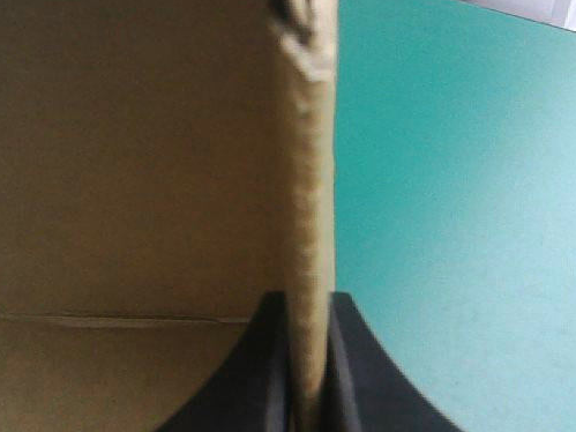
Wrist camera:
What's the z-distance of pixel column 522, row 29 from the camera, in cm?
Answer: 41.2
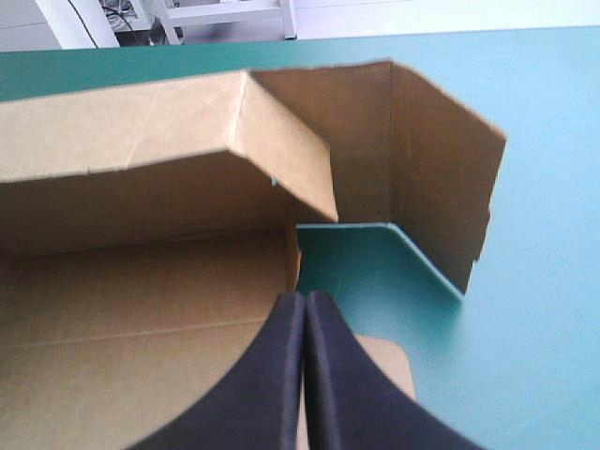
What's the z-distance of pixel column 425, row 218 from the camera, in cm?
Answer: 38.2
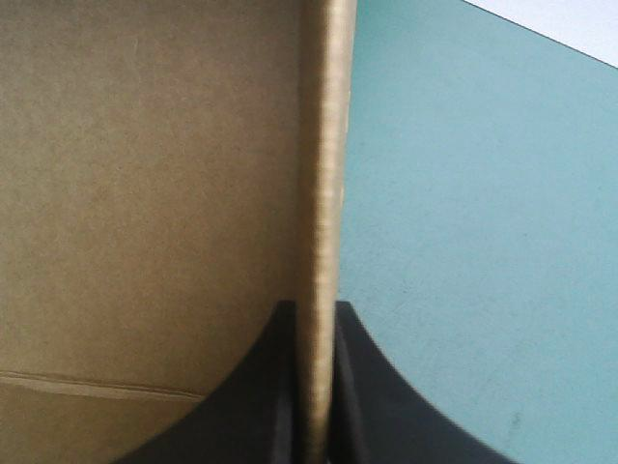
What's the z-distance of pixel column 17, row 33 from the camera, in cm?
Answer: 16.0
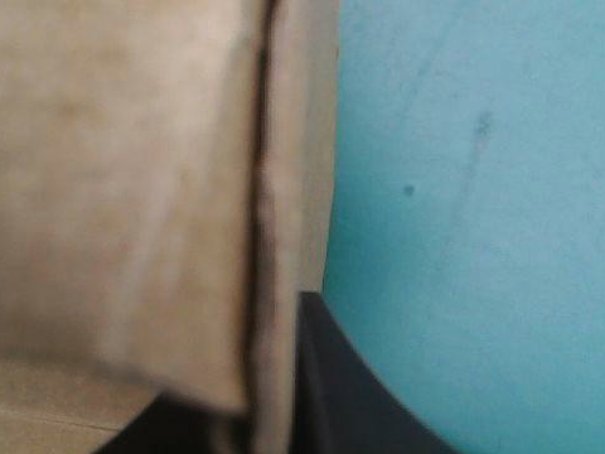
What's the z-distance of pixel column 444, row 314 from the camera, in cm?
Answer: 25.9
